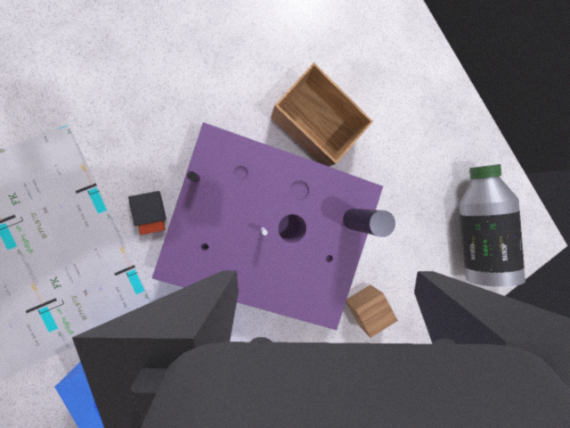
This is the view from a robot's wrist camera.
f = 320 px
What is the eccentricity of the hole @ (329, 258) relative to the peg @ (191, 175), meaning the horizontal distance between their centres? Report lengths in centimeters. 15.2
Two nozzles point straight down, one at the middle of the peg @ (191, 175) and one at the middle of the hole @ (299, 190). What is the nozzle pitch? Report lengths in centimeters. 9.9
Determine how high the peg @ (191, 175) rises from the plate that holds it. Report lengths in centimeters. 2.5
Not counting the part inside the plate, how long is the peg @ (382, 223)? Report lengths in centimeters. 6.8
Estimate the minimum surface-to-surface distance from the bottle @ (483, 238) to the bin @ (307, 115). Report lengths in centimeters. 12.9
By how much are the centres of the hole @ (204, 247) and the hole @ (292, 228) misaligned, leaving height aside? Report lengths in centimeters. 8.6
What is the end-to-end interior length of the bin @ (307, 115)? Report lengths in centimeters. 7.8
